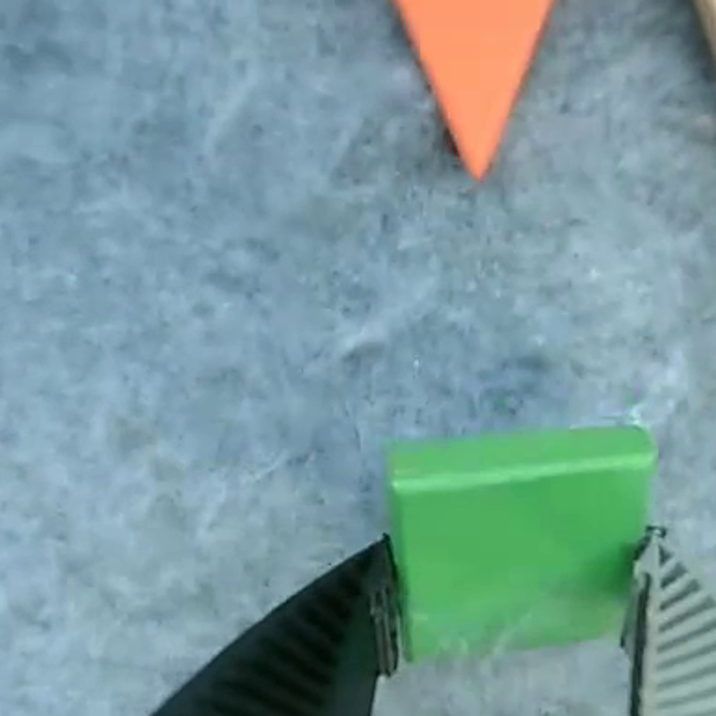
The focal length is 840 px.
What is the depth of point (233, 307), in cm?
12.3
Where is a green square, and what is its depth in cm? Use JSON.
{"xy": [519, 530], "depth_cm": 11.9}
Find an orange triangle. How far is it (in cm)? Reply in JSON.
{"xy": [473, 53], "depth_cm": 9.8}
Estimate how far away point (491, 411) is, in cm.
13.0
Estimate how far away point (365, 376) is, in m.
0.13
